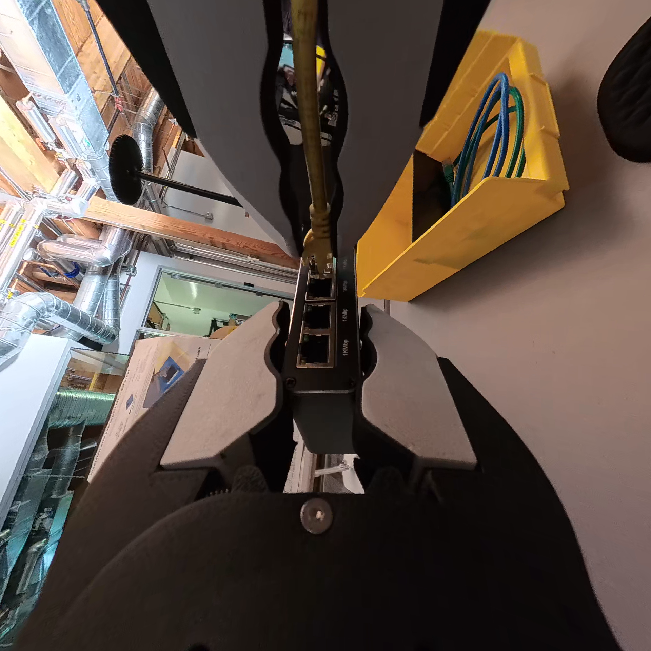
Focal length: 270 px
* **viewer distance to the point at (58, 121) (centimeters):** 205.0
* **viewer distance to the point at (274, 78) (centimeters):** 7.8
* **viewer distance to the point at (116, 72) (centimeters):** 329.2
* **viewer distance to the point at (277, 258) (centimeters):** 314.8
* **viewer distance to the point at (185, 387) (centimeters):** 8.2
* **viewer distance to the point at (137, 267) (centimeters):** 389.0
